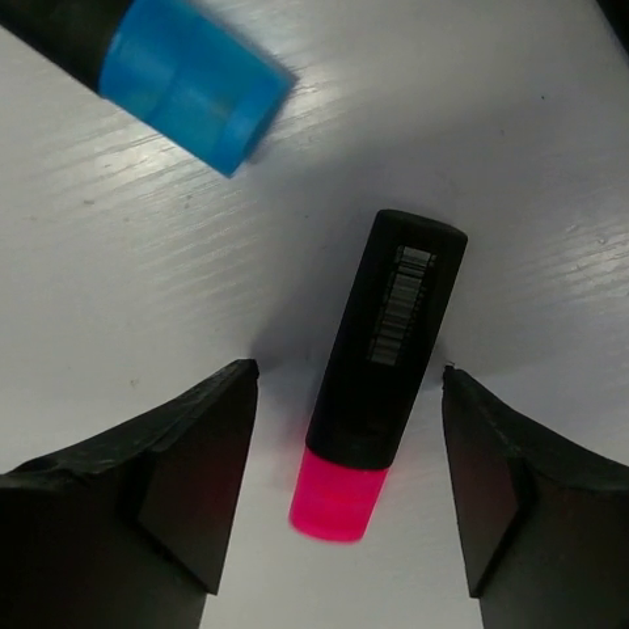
Query: How far is the pink-ended black highlighter located at (x=387, y=354) from the end effector fingertips?
Result: approx. 1.8cm
Query: Left of the end effector or right of it, where's the blue-ended highlighter located at (x=184, y=79)?
Result: left
Query: How far does the hand have to reach forward to get level with the blue-ended highlighter located at (x=184, y=79)?
Result: approx. 2.4cm
